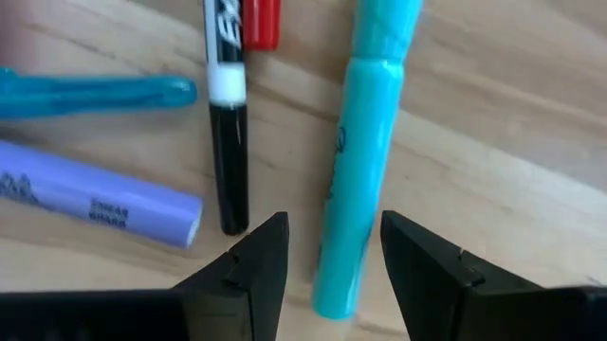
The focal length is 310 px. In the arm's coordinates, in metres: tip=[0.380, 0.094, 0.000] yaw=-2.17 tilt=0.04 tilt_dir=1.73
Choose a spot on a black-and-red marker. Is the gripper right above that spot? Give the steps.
Black-and-red marker: at (230, 142)
Spot straight below the gripper: (338, 224)
Gap right in the picture ≈ -0.036 m
Gap up in the picture ≈ 0.029 m
Picture right, in the arm's axes = (cos(yaw), sin(yaw)) = (cos(-2.17), sin(-2.17)) = (-0.564, -0.826)
Picture up, in the arm's axes = (-sin(yaw), cos(yaw)) = (0.826, -0.564)
Move = gap right × picture right + gap up × picture up = -0.036 × (-0.564, -0.826) + 0.029 × (0.826, -0.564) = (0.044, 0.013) m
Target = tip + move = (0.380, 0.094) + (0.044, 0.013) = (0.424, 0.107) m
Distance to move = √(0.044² + 0.013²) = 0.046 m
Lined up (within 0.02 m)? 0.046 ≥ 0.02, so no
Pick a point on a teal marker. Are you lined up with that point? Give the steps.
Teal marker: at (356, 161)
Spot straight below the gripper: (338, 224)
Gap right in the picture ≈ 0.004 m
Gap up in the picture ≈ 0.024 m
Picture right, in the arm's axes = (cos(yaw), sin(yaw)) = (cos(-2.17), sin(-2.17)) = (-0.564, -0.826)
Picture up, in the arm's axes = (-sin(yaw), cos(yaw)) = (0.826, -0.564)
Move = gap right × picture right + gap up × picture up = 0.004 × (-0.564, -0.826) + 0.024 × (0.826, -0.564) = (0.018, -0.017) m
Target = tip + move = (0.380, 0.094) + (0.018, -0.017) = (0.398, 0.077) m
Distance to move = √(0.018² + (-0.017)²) = 0.025 m
Lined up (within 0.02 m)? 0.025 ≥ 0.02, so no
